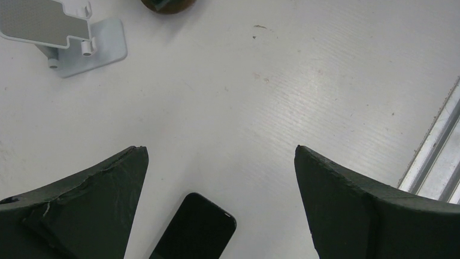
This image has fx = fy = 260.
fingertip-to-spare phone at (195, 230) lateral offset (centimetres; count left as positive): +3
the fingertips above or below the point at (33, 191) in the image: above
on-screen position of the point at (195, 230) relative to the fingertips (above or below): below
